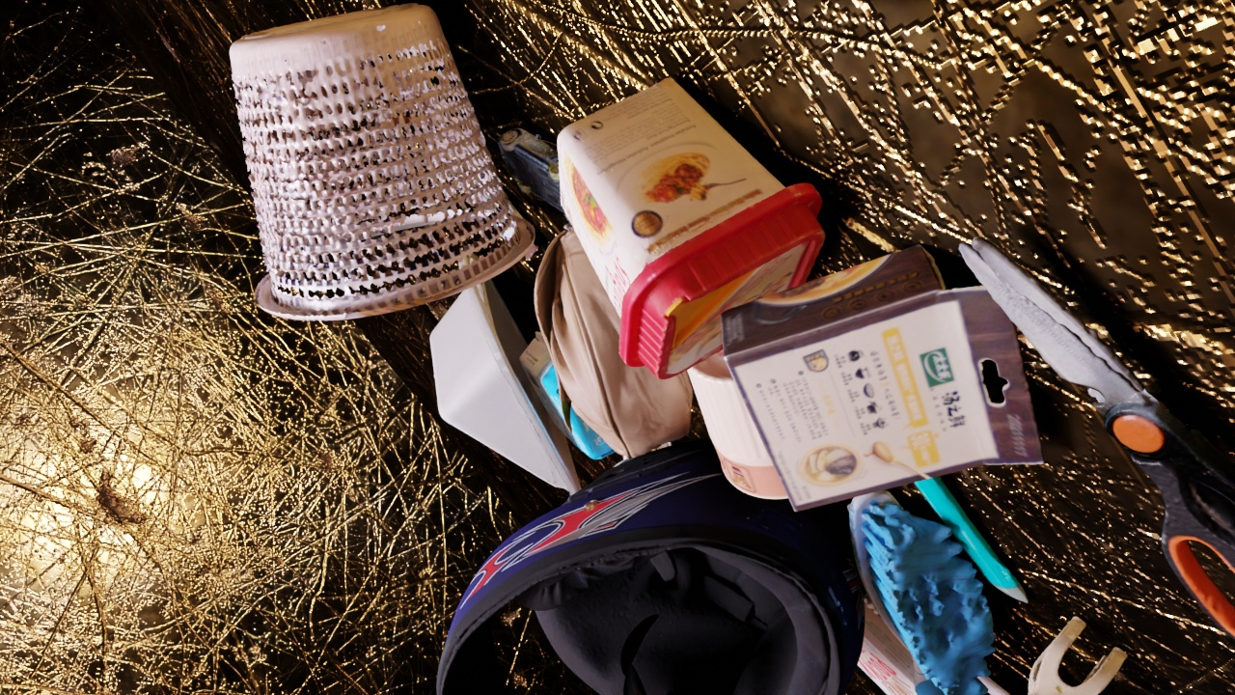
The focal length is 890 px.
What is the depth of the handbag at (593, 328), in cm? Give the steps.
Opposite edges: (543, 254), (685, 435)
Real span ≈ 16.9 cm
Span in pixels = sqrt((685 - 543)^2 + (435 - 254)^2) = 230 px
Depth = focal length * real span / span in pixels = 890 * 16.9 / 230 = 65.4 cm
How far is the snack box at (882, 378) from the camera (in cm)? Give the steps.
Opposite edges: (747, 409), (1019, 345)
Real span ≈ 13.7 cm
Span in pixels = sqrt((1019 - 747)^2 + (409 - 345)^2) = 279 px
Depth = focal length * real span / span in pixels = 890 * 13.7 / 279 = 43.7 cm
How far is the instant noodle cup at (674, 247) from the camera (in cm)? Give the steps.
Opposite edges: (609, 105), (719, 350)
Real span ≈ 14.6 cm
Span in pixels = sqrt((719 - 609)^2 + (350 - 105)^2) = 269 px
Depth = focal length * real span / span in pixels = 890 * 14.6 / 269 = 48.3 cm
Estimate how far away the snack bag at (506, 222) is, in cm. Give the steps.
Opposite edges: (491, 162), (491, 260)
Real span ≈ 9.0 cm
Span in pixels = 260 - 162 = 98 px
Depth = focal length * real span / span in pixels = 890 * 9.0 / 98 = 81.7 cm
